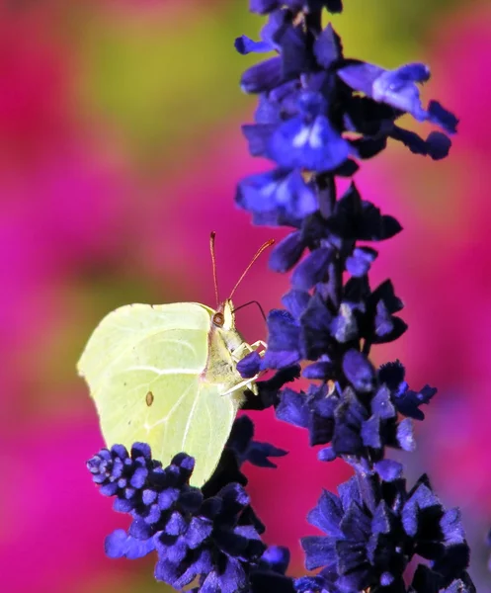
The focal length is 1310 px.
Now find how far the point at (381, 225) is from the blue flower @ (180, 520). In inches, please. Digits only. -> 3.1
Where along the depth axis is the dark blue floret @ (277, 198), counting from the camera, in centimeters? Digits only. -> 24.5
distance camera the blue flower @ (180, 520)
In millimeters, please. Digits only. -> 283
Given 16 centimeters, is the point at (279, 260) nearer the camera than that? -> no
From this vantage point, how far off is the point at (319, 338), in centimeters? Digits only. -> 26.0
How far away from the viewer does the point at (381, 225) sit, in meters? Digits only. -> 0.259
